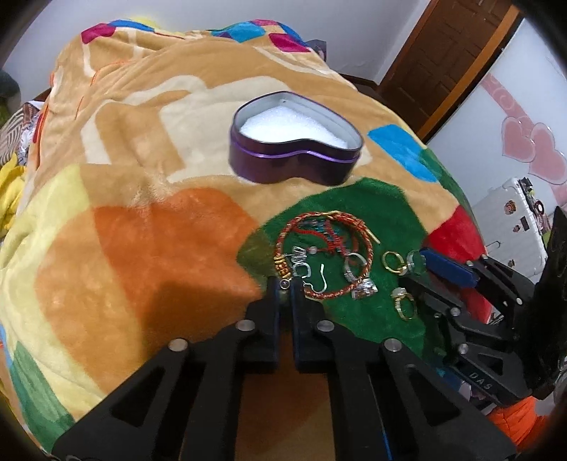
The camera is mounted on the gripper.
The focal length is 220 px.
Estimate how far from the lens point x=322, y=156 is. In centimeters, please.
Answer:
Close to 14.3 centimeters.
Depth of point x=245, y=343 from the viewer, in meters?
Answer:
About 0.073 meters.
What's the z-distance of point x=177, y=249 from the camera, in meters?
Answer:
About 0.101 meters.
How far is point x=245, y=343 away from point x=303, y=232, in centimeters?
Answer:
8.1 centimeters or so.
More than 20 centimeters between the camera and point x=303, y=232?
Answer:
No
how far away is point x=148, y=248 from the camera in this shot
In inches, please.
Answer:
About 3.6 inches from the camera.
